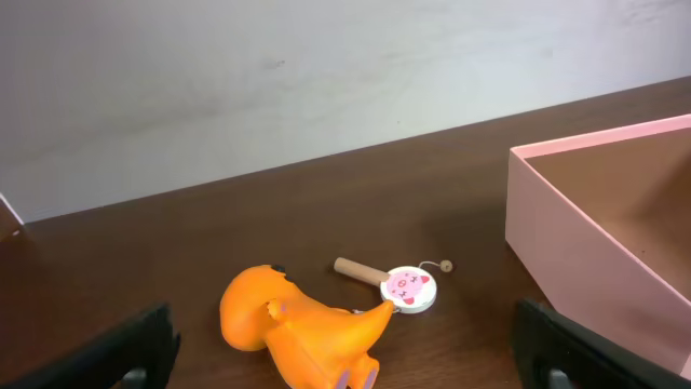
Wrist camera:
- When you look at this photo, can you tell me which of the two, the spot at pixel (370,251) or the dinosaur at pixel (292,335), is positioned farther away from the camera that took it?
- The spot at pixel (370,251)
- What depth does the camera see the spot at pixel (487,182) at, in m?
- ~0.457 meters
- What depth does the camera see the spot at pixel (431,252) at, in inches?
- ~14.3 inches
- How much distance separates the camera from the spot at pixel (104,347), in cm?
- ~6.9 centimeters
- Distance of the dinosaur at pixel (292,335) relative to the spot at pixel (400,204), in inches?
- ~10.0 inches
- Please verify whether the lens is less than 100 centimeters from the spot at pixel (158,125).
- Yes
